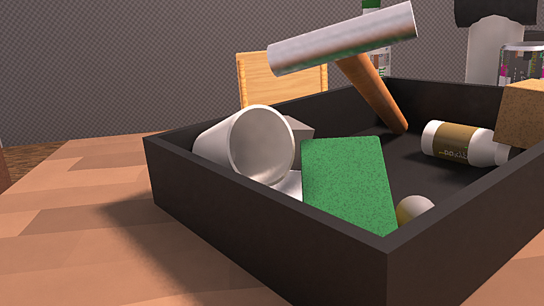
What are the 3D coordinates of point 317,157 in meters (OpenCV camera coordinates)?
(0.039, 0.004, 0.355)

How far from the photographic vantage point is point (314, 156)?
14.03 inches

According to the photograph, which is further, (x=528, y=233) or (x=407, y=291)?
(x=528, y=233)

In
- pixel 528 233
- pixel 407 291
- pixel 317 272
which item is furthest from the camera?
pixel 528 233

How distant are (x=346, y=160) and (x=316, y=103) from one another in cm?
21.8

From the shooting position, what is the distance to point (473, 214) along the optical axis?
0.828 ft

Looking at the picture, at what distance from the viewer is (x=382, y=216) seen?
313 millimetres

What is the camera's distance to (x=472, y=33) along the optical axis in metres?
0.65

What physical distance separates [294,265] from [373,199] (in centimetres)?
9.3

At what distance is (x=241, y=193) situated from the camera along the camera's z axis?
29.6 cm

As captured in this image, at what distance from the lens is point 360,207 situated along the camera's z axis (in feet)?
1.05

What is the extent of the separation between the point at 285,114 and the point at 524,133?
26.0 cm

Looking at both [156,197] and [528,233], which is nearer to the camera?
[528,233]

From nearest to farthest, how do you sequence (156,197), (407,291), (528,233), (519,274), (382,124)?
(407,291) → (519,274) → (528,233) → (156,197) → (382,124)

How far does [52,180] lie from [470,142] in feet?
1.68

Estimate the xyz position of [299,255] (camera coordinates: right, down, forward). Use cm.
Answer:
(1.7, 6.4, 26.0)

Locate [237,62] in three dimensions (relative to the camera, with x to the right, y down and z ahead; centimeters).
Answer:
(-15.8, -41.1, 188.9)

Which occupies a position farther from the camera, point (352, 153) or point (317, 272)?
point (352, 153)

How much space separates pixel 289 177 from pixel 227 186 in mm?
141

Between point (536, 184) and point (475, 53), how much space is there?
1.318ft

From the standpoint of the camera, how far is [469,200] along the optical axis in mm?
246

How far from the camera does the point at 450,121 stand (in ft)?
1.90

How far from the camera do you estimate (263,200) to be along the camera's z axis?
27.5 cm
